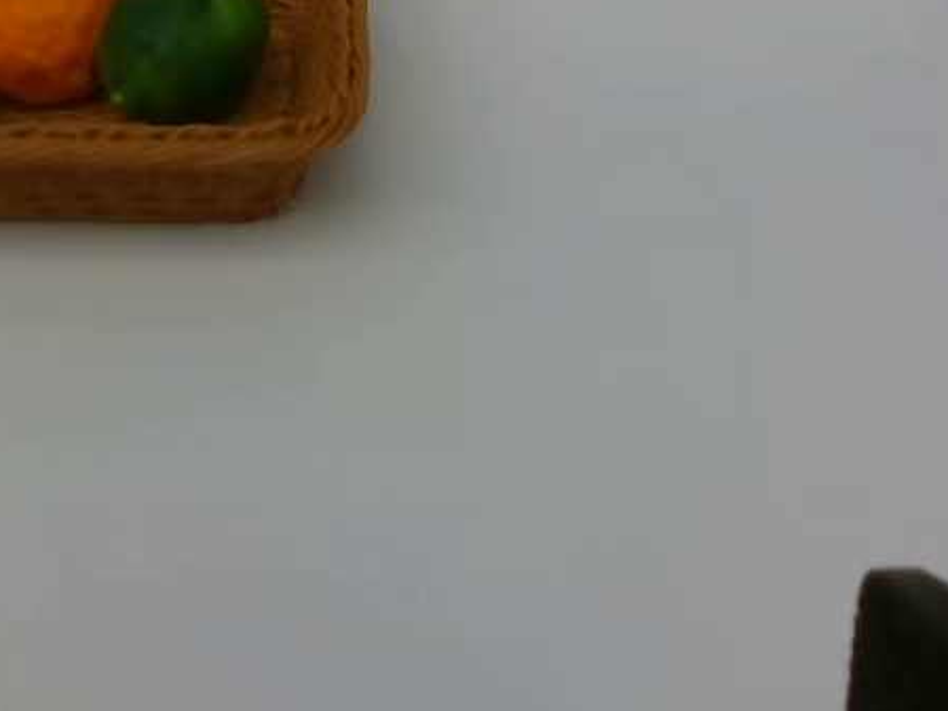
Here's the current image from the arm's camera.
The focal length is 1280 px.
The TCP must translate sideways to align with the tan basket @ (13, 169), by 11.7 centimetres to the left.
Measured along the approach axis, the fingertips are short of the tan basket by 39.7 centimetres.
